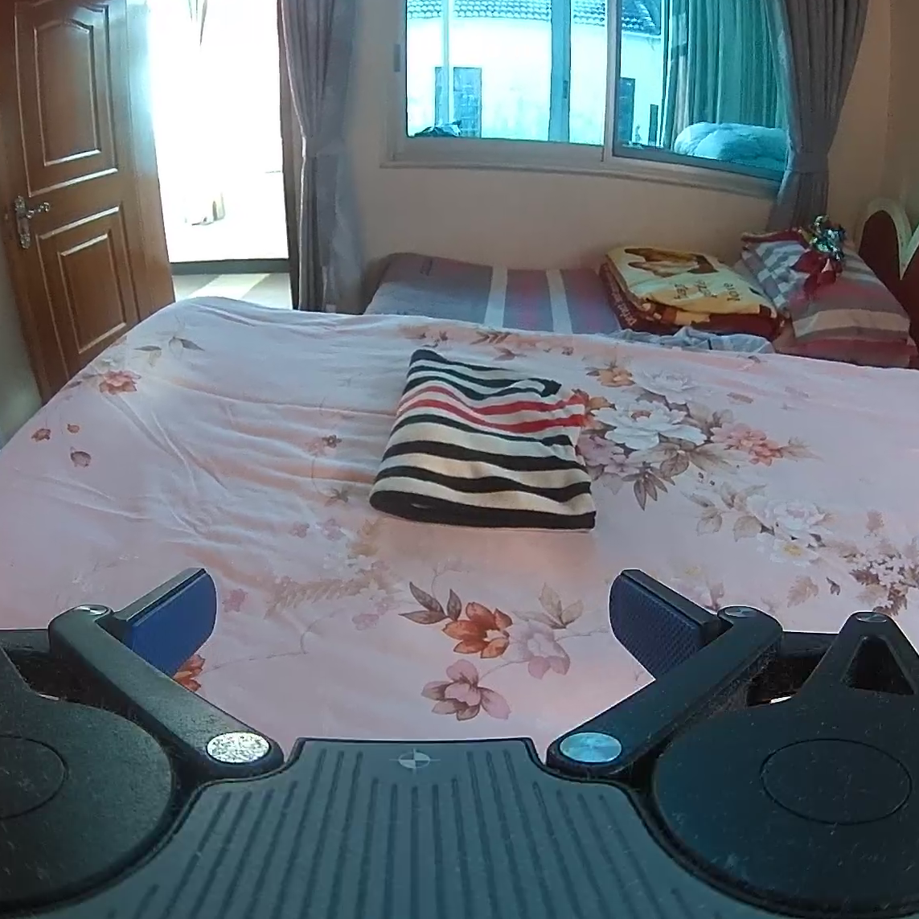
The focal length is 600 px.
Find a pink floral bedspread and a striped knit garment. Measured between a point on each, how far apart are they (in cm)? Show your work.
Pink floral bedspread: at (220, 441), depth ≈ 69.3 cm
Striped knit garment: at (484, 441), depth ≈ 62.6 cm
Gap across the image ≈ 30.4 cm
Depth gap = 69.3 - 62.6 = 6.7 cm
Straight-line distance = √(gap across the image² + depth gap²) = √(30.4² + 6.7²) = 31.1 cm
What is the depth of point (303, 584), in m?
0.513
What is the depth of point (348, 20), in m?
1.828
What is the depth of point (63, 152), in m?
1.864
